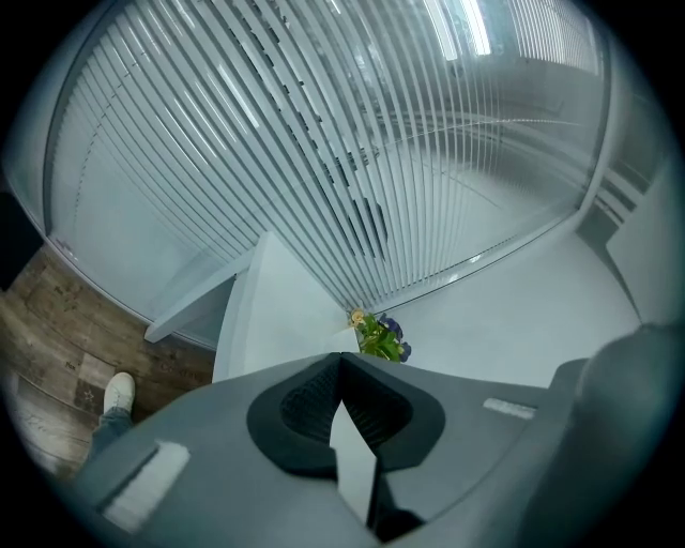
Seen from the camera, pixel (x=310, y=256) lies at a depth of 39 cm.
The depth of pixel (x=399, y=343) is 27 cm.
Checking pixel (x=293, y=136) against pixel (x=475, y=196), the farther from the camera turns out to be pixel (x=475, y=196).
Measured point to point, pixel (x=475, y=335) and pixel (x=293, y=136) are 102 cm apart.
